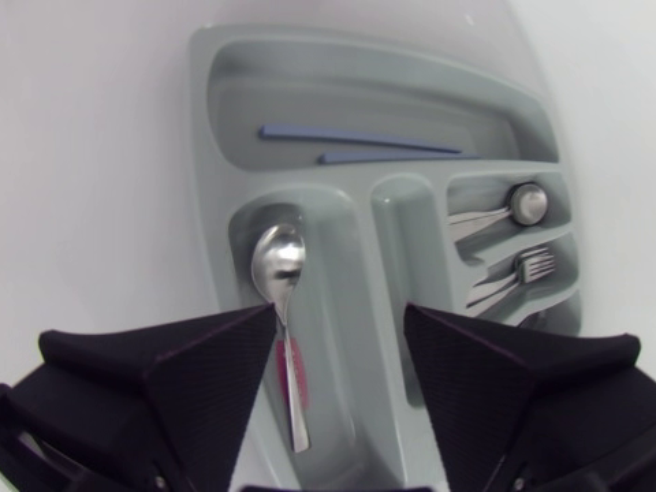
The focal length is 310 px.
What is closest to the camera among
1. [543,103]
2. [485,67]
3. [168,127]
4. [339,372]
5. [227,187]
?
[227,187]

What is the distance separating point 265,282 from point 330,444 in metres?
0.108

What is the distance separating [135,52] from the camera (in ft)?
0.414

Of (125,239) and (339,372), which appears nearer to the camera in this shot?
(125,239)

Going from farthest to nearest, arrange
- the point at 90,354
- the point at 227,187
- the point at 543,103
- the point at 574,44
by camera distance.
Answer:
the point at 574,44 > the point at 543,103 > the point at 227,187 > the point at 90,354

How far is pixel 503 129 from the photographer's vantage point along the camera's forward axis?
298 mm

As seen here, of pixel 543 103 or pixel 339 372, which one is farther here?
pixel 543 103

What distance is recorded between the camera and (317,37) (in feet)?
0.454

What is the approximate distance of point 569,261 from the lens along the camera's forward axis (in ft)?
0.877

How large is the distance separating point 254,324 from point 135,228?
8.1 centimetres

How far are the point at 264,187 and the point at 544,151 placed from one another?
0.312 m

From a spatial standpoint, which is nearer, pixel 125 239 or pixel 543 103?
pixel 125 239

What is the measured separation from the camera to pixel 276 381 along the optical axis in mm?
147

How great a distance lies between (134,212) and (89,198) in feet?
0.085

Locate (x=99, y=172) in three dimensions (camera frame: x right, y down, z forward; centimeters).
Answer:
(-11.2, -3.4, 11.8)

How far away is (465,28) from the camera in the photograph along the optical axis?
1.004ft

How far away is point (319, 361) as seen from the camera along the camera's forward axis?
0.534 feet

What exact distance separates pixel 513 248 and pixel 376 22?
23.5 centimetres

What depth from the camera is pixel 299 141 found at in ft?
0.561

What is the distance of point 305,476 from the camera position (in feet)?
0.480

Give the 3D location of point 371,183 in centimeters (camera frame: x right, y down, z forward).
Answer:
(2.0, -2.9, 14.2)

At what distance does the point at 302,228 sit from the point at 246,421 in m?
0.095

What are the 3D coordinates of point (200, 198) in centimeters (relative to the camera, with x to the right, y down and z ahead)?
(-4.9, -1.8, 11.2)
